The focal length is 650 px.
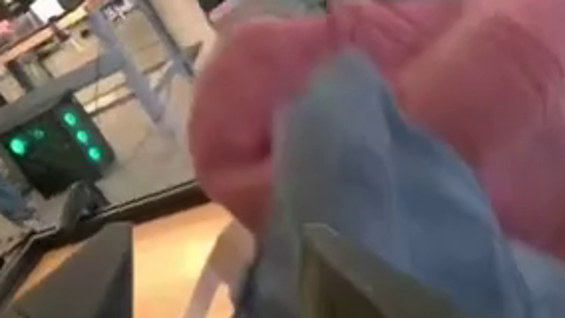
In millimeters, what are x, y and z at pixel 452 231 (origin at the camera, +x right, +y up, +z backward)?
(40, -18, -167)

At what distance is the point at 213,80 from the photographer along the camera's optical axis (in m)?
0.290

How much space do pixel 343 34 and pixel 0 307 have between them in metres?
0.478

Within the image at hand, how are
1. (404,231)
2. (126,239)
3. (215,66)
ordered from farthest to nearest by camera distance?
(215,66) > (404,231) > (126,239)

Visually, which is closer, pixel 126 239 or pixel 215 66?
pixel 126 239

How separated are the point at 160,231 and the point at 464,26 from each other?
375 millimetres

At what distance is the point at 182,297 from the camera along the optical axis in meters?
0.462

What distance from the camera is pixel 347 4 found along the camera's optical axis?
28.2 cm

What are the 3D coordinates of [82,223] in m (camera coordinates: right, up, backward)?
(-0.204, -0.066, -0.640)

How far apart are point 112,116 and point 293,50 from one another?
3.466m

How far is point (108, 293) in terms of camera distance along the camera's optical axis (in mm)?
73

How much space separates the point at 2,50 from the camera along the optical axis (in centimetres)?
306.3

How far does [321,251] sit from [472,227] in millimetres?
81

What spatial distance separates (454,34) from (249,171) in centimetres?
9.4

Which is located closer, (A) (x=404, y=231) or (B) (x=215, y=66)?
(A) (x=404, y=231)

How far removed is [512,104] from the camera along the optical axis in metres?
0.233

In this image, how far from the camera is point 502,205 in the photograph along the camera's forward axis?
0.246 meters

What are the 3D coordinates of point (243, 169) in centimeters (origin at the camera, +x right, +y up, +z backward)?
(-1.7, -0.5, -27.7)

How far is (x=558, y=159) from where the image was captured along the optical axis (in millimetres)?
255

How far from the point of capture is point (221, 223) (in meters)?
0.523

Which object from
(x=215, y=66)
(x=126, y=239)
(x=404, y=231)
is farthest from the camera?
(x=215, y=66)
